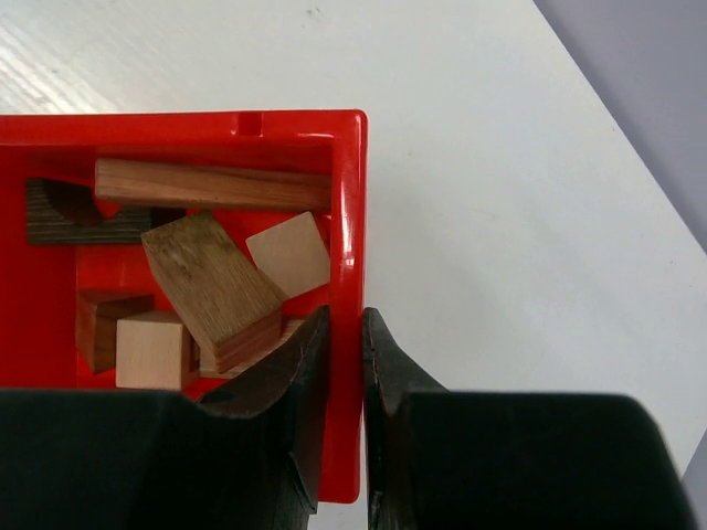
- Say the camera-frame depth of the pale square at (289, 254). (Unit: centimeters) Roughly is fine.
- 20 centimeters
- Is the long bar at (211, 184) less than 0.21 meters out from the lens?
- yes
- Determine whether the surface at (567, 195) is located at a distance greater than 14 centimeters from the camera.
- yes
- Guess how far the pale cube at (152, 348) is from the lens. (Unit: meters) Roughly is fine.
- 0.19 meters
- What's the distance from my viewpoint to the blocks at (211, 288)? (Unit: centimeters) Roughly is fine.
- 18 centimeters
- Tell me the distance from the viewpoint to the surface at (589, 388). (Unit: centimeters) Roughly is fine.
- 36 centimeters
